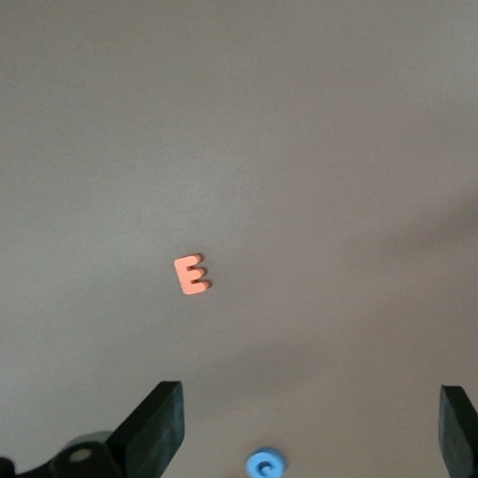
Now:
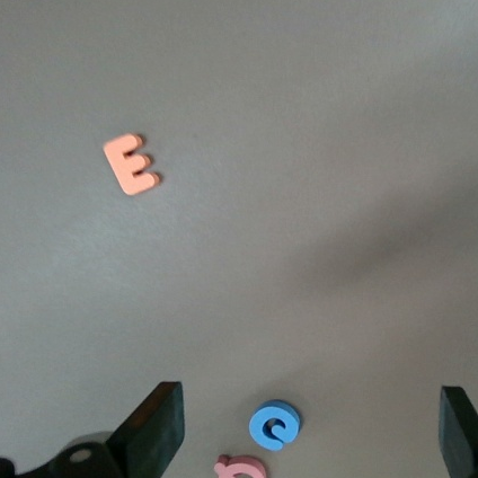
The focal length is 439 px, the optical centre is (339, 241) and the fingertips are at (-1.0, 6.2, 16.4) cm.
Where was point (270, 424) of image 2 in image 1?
[261, 465]
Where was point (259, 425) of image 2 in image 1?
[253, 465]
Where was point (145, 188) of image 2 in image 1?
[200, 291]
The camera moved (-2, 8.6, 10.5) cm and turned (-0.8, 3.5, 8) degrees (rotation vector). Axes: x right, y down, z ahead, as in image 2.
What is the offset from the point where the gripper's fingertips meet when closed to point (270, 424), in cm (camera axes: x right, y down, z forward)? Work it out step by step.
Same point in image 1: (261, 465)
Lens distortion: small
With the camera's turn undone = (261, 465) rotated by (0.8, -3.5, -8) degrees = (266, 470)
Shift in y = 470 - 424 = 46 px
Pixels from centre = 470 - 241 = 229 px
Depth = (focal length * move down - pixels from centre * move ahead) / shift = (439 * 8.6 - 229 * 10.5) / 46 = (3775.4 - 2404.5) / 46 = 1370.9 / 46 = 29.8 cm
Right of the camera = (x - centre x) * depth / focal length = (270 - 339) * 29.8 / 439 = -4.7 cm
Down from the camera = (y - centre y) * depth / focal length = (424 - 241) * 29.8 / 439 = 12.4 cm
From the fingertips = (right, down, depth) - fingertips = (-4.7, 12.4, 29.8) - (-1.0, 6.2, 16.4) = (-3.7, 6.2, 13.4) cm
Is that point where the fingertips would close? no
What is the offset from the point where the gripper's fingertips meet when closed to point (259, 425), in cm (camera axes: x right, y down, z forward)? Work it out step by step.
Same point in image 1: (253, 465)
Lens distortion: small
With the camera's turn undone = (253, 465) rotated by (0.8, -3.5, -8) degrees = (258, 472)
Shift in y = 472 - 425 = 47 px
Pixels from centre = 472 - 241 = 231 px
Depth = (focal length * move down - pixels from centre * move ahead) / shift = (439 * 8.6 - 231 * 10.5) / 47 = (3775.4 - 2425.5) / 47 = 1349.9 / 47 = 28.7 cm
Right of the camera = (x - centre x) * depth / focal length = (259 - 339) * 28.7 / 439 = -5.2 cm
Down from the camera = (y - centre y) * depth / focal length = (425 - 241) * 28.7 / 439 = 12.0 cm
From the fingertips = (right, down, depth) - fingertips = (-5.2, 12.0, 28.7) - (-1.0, 6.2, 16.4) = (-4.2, 5.8, 12.3) cm
Is that point where the fingertips would close? no
